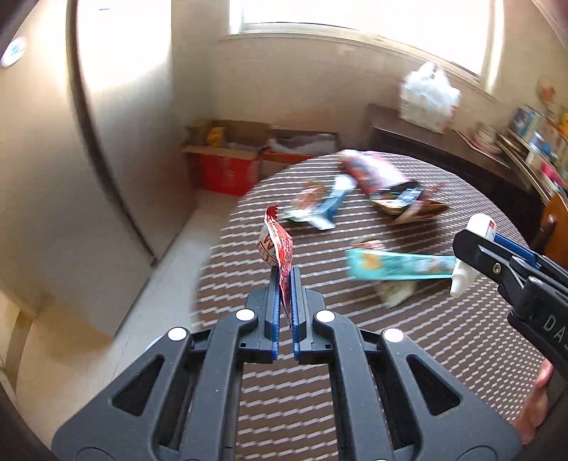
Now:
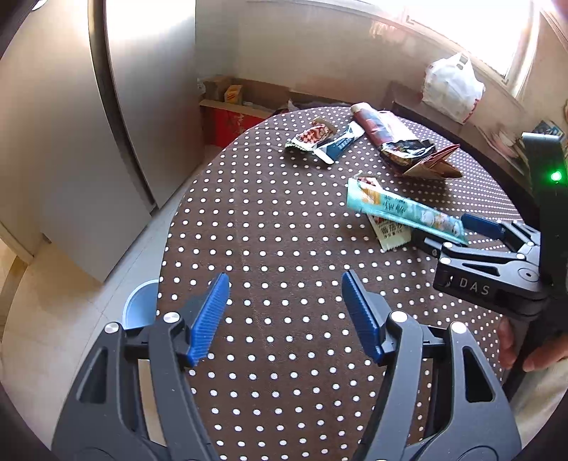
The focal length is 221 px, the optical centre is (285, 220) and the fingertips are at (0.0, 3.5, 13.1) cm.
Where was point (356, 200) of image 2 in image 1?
[360, 270]
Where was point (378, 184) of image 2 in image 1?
[377, 245]
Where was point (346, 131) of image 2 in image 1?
[336, 185]
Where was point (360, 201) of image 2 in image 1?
[364, 269]
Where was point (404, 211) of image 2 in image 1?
[403, 267]
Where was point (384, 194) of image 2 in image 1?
[383, 255]
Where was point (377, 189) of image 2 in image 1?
[376, 252]
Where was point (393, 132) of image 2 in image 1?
[381, 176]
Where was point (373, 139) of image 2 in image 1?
[364, 188]
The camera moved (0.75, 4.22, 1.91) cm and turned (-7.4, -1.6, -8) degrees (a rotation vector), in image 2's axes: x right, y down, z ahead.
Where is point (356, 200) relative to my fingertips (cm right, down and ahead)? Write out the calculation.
In image 1: (360, 270)
Lens distortion: small
Without the rotation = (360, 270) rotated by (7.4, 1.6, 8) degrees = (359, 251)
Shift in y = 251 - 200 = 51 px
Pixels from centre = 251 - 220 = 31 px
Depth = (focal length * move down - pixels from centre * move ahead) / shift = (221 * 4.22 - 31 * 1.91) / 51 = (932.62 - 59.21) / 51 = 873.41 / 51 = 17.1 cm
Right of the camera: about 5.7 cm
Down from the camera: about -1.6 cm
From the fingertips = (right, down, depth) - fingertips = (5.7, -1.6, 17.1) - (0.0, 3.5, 13.1) = (5.7, -5.1, 4.0) cm
Would the fingertips close on that exact spot? no
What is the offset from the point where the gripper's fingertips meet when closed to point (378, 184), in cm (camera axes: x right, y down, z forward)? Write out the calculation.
In image 1: (377, 245)
Lens distortion: too large to triangulate
Depth by eye: about 21.0 cm
Right of the camera: about 9.6 cm
Down from the camera: about -3.6 cm
From the fingertips = (right, down, depth) - fingertips = (9.6, -3.6, 21.0) - (0.0, 3.5, 13.1) = (9.6, -7.1, 7.9) cm
Would the fingertips close on that exact spot? no
